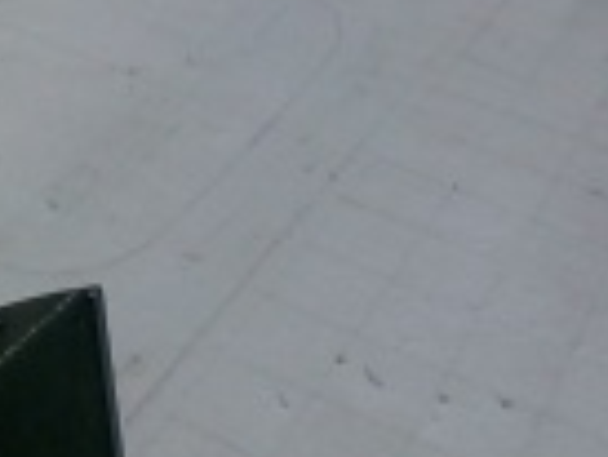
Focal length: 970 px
- What's the z-distance of the spot at pixel 259,148 from the camera?
A) 0.469 m
B) 0.160 m
C) 0.094 m
D) 0.274 m
- D
- How far back from the lens is the spot at pixel 375,11?
A) 0.549 m
B) 0.327 m
- B
- Which is the more faraway one, the spot at pixel 281,206 or the spot at pixel 144,348?
A) the spot at pixel 281,206
B) the spot at pixel 144,348
- A
- How much distance lies between the spot at pixel 375,11 and the spot at pixel 144,348, point to point?
A) 0.091 m
B) 0.155 m
- B
- How far is the spot at pixel 259,148 located from the spot at pixel 539,308?
A) 0.226 m
B) 0.143 m
C) 0.057 m
D) 0.090 m
- D
- What's the distance from my viewpoint to the spot at pixel 219,441?
A) 0.206 m
B) 0.132 m
- A
- I want to know how far the spot at pixel 148,423 is from the camera.
A) 0.210 m
B) 0.109 m
- A
